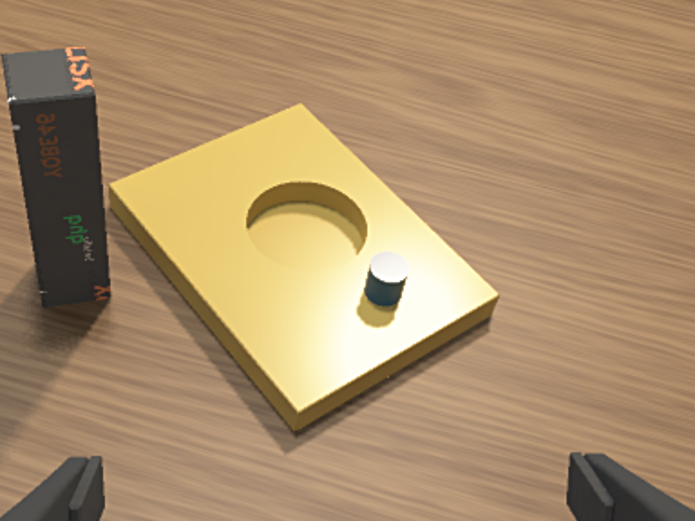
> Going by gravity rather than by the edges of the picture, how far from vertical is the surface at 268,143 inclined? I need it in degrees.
90
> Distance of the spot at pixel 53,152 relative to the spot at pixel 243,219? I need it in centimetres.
9.8
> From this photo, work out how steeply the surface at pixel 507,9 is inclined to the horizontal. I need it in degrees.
0
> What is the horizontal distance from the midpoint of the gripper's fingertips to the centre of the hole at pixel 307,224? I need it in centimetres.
20.1
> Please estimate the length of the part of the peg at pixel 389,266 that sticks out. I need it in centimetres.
1.4
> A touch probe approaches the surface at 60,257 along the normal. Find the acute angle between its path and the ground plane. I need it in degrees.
0
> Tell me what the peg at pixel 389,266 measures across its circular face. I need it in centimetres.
1.5
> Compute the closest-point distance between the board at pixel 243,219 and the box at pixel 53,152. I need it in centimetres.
1.5
